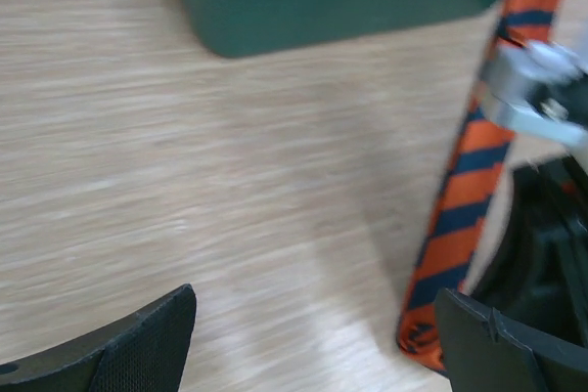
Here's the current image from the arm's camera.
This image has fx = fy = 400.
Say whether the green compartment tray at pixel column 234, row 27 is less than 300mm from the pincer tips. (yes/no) yes
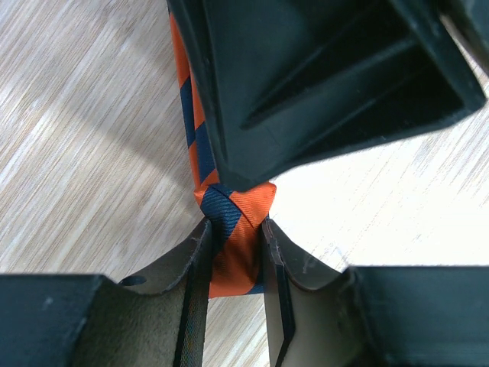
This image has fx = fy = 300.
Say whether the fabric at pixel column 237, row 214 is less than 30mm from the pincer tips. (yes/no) yes
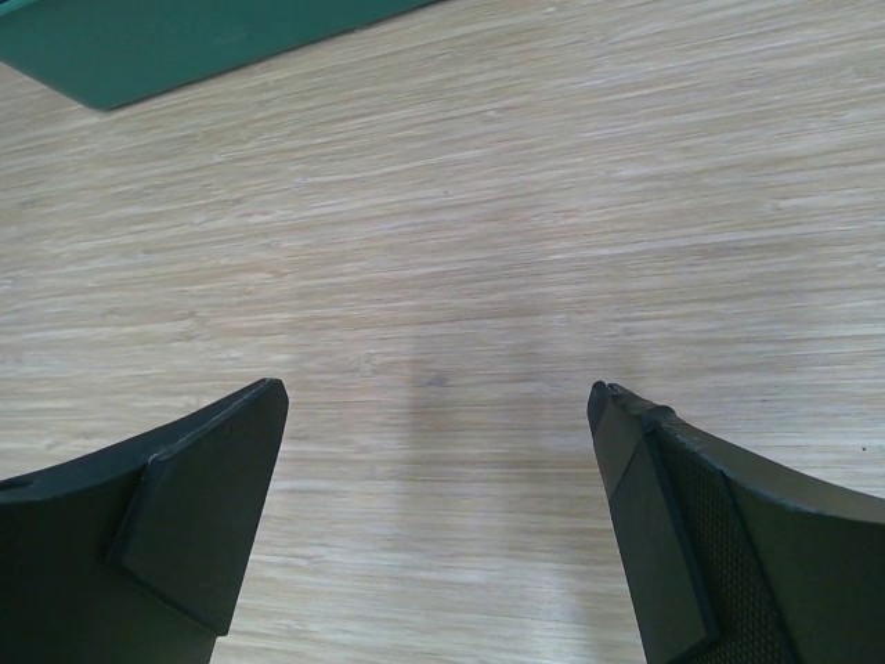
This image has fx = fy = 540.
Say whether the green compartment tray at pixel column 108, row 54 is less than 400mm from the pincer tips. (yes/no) yes
